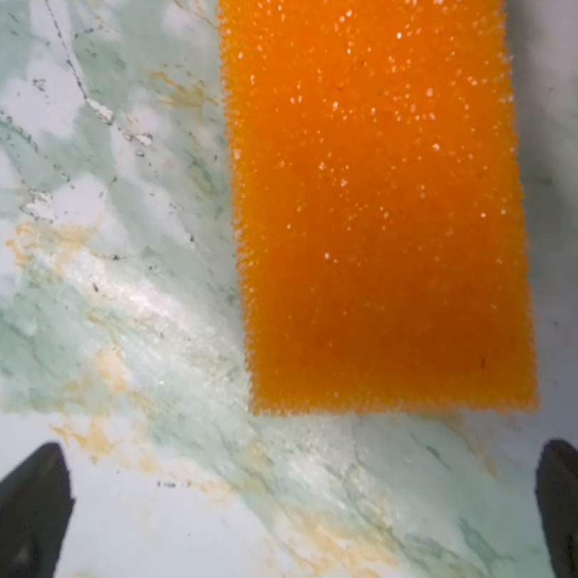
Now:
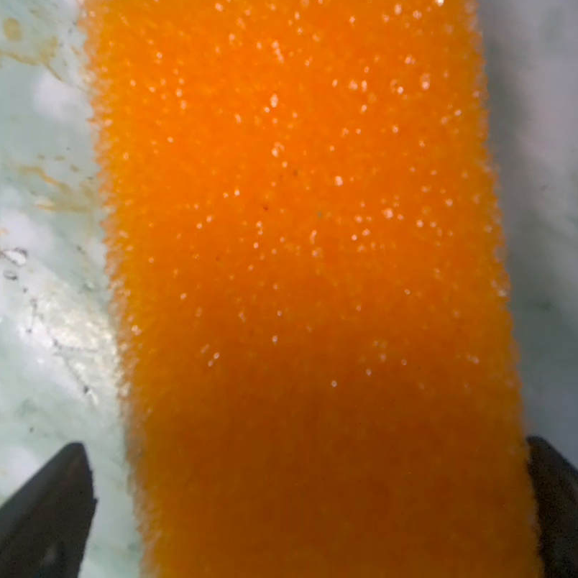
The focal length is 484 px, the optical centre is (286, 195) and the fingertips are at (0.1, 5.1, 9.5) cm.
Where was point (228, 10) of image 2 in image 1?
out of view
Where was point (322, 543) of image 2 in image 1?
[375, 331]
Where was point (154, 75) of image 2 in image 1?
out of view
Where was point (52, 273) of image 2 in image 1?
[170, 152]
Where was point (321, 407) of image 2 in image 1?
[377, 232]
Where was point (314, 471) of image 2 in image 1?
[364, 272]
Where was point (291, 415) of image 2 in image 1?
[354, 237]
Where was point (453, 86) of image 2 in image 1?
out of view
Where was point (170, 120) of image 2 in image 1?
[273, 28]
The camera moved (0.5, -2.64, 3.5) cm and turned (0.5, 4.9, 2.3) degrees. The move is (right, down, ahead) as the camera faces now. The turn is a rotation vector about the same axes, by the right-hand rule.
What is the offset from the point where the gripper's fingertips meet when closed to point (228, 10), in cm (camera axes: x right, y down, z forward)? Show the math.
Same point in image 1: out of view, so can't triangulate
Estimated depth ≈ 8.6 cm
Right of the camera ≈ -1.0 cm
Down from the camera ≈ -3.1 cm
From the fingertips = (right, down, depth) - fingertips = (-1.0, -3.1, 8.6) - (0.1, 5.1, 9.5) = (-1.1, -8.2, -0.9) cm
Would the fingertips close on that exact spot? no
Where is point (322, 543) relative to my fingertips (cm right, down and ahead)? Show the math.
Same point in image 1: (375, 331)
Lens distortion: small
With the camera's turn undone = (375, 331) rotated by (-0.5, -4.9, -2.3) degrees = (338, 331)
Shift in y = 331 - 543 = -212 px
Pixels from centre = 331 - 195 = 136 px
Depth = (focal length * move down - pixels from centre * move ahead) / shift = (484 * (-2.64) - 136 * 3.5) / (-212) = (-1277.76 - 476) / (-212) = -1753.76 / (-212) = 8.3 cm
Right of the camera ≈ 0.6 cm
Down from the camera ≈ 5.6 cm
From the fingertips = (right, down, depth) - fingertips = (0.6, 5.6, 8.3) - (0.1, 5.1, 9.5) = (0.5, 0.5, -1.2) cm
Would the fingertips close on that exact spot? yes
